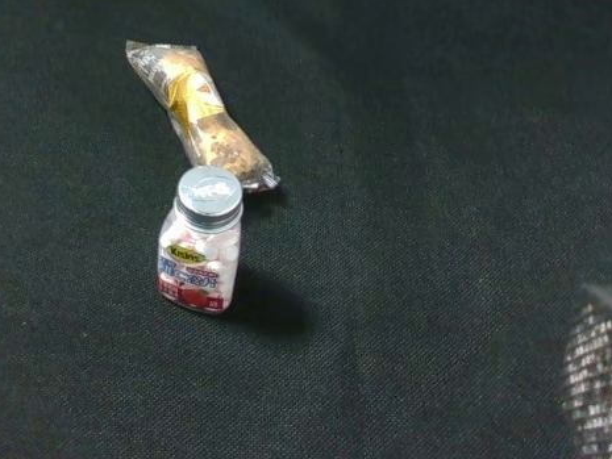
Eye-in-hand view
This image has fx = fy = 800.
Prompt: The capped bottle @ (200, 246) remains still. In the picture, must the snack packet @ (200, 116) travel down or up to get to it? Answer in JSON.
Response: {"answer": "down"}

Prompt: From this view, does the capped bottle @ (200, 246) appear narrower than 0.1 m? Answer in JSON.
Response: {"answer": true}

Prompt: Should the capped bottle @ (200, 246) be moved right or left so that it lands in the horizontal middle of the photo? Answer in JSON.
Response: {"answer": "right"}

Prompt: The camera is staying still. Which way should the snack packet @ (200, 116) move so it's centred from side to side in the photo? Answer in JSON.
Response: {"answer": "right"}

